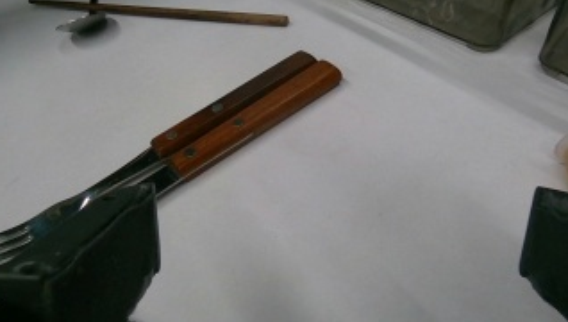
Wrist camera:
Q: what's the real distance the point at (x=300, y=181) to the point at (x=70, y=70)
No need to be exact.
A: 20 cm
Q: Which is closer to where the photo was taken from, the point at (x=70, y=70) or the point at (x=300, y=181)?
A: the point at (x=300, y=181)
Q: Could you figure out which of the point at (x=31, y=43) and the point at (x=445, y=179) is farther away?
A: the point at (x=31, y=43)
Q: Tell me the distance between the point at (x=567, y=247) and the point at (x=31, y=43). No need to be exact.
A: 37 cm
